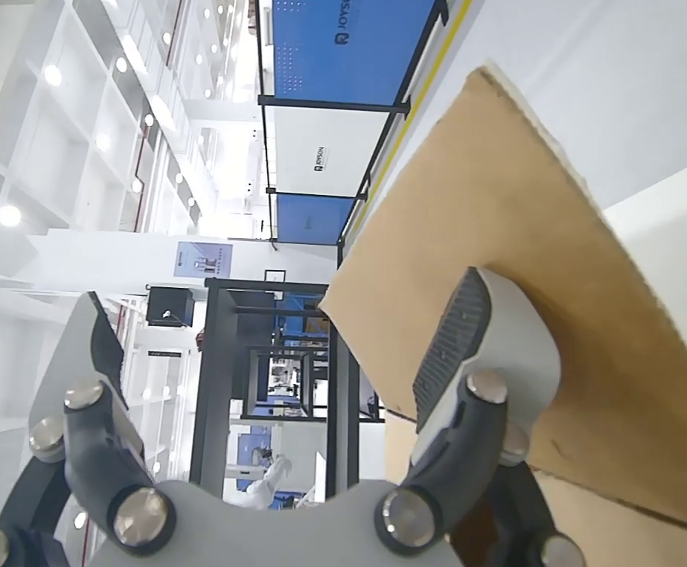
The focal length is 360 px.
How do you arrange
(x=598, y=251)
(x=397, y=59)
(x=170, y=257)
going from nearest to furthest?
1. (x=598, y=251)
2. (x=397, y=59)
3. (x=170, y=257)

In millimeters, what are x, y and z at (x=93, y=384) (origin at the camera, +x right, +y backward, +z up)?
(-55, -75, -23)

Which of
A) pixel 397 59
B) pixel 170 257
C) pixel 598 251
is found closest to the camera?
pixel 598 251

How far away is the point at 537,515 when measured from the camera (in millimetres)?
81

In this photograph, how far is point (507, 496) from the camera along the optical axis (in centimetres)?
8.4

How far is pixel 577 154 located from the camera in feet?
3.96

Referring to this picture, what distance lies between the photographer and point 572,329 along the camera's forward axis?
0.324ft

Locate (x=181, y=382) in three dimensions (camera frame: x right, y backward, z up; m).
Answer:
(-2.496, -5.444, -1.567)

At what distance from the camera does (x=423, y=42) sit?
226.6 cm

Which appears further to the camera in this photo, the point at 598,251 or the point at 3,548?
the point at 598,251

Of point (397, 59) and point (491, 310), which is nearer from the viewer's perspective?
point (491, 310)

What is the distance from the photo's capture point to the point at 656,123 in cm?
93.8

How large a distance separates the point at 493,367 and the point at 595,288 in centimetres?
3.2

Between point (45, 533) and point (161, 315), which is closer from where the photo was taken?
point (45, 533)

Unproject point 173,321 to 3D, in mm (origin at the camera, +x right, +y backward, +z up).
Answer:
(-1961, -3996, -478)

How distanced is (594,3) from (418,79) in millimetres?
1603

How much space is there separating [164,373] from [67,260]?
2419 mm

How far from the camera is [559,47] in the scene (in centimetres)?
125.4

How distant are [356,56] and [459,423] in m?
2.72

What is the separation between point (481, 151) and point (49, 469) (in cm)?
12.2

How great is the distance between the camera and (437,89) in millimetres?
2285

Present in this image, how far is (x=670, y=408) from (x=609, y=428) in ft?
0.06

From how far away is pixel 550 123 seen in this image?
1325mm
